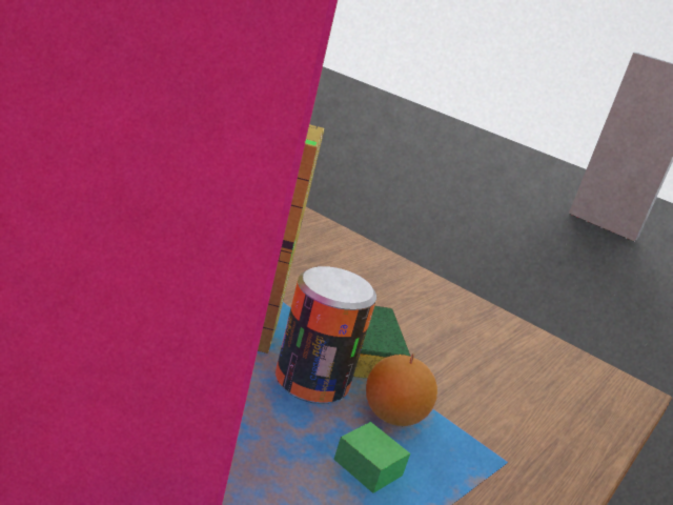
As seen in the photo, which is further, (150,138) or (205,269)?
(205,269)

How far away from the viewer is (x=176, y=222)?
358 mm

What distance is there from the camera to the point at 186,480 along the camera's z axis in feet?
1.420

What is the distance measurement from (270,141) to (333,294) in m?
0.304

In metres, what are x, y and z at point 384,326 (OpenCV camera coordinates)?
(0.051, 0.078, 0.764)

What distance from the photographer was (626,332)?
258.8 centimetres

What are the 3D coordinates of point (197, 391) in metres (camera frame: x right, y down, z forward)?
(-0.078, 0.078, 0.406)

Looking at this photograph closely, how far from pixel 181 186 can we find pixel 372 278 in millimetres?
616

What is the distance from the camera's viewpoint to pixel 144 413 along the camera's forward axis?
1.330ft

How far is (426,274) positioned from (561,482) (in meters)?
0.398

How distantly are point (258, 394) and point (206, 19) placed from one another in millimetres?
418

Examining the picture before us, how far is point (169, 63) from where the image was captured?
0.323 metres

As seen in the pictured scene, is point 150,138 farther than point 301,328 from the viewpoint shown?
No

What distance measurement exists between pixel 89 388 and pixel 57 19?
0.193m

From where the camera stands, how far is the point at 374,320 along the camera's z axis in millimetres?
772

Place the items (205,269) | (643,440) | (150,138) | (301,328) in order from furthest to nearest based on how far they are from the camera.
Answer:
(643,440) → (301,328) → (205,269) → (150,138)

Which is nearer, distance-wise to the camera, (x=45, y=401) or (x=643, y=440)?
(x=45, y=401)

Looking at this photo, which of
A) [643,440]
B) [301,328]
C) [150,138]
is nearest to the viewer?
[150,138]

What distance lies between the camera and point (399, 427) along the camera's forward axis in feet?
2.198

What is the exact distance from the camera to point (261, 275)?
380 mm

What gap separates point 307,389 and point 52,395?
30.5 cm

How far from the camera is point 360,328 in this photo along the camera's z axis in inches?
25.47

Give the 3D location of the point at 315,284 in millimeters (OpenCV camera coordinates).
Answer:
(-18, 29, 646)
